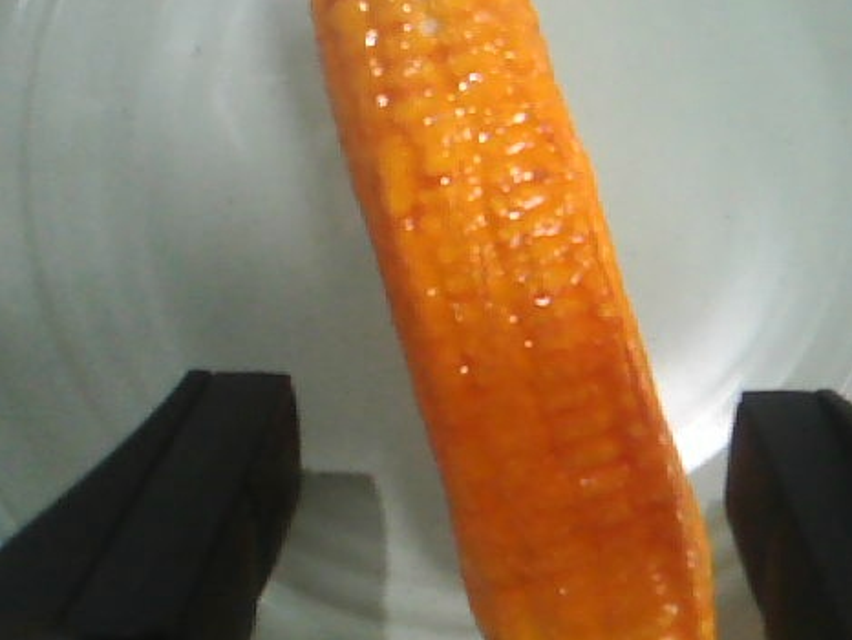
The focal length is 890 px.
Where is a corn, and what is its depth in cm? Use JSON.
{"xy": [498, 293], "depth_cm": 12.5}
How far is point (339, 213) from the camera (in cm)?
16.2
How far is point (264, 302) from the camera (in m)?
0.159
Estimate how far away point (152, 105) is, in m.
0.154
